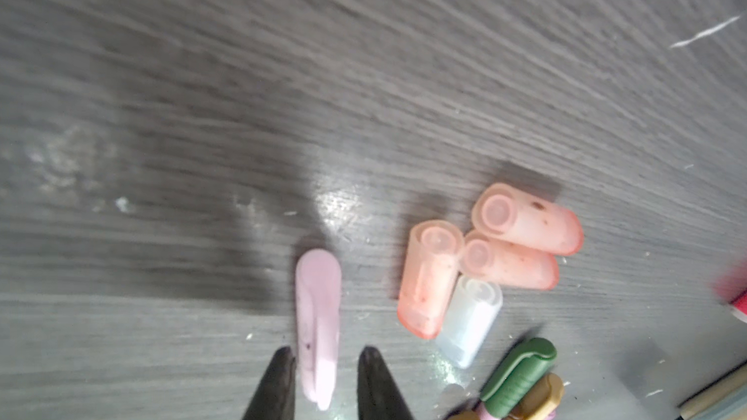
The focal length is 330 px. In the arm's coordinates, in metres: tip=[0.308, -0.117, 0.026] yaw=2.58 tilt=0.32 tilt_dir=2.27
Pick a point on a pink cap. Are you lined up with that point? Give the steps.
Pink cap: at (317, 268)
Where the gripper would land: (314, 348)
Offset right in the picture ≈ 0.004 m
Offset up in the picture ≈ 0.024 m
Picture right, in the arm's axes = (cos(yaw), sin(yaw)) = (cos(2.58), sin(2.58)) = (-0.846, 0.533)
Picture up, in the arm's axes = (-sin(yaw), cos(yaw)) = (-0.533, -0.846)
Move = offset right * picture right + offset up * picture up = 0.004 * (-0.846, 0.533) + 0.024 * (-0.533, -0.846) = (-0.016, -0.018) m
New position = tip + move = (0.308, -0.117) + (-0.016, -0.018) = (0.292, -0.135) m
Length of the move = sqrt((-0.016)^2 + (-0.018)^2) = 0.024 m
Lined up (within 0.02 m)? 0.024 >= 0.02, so no
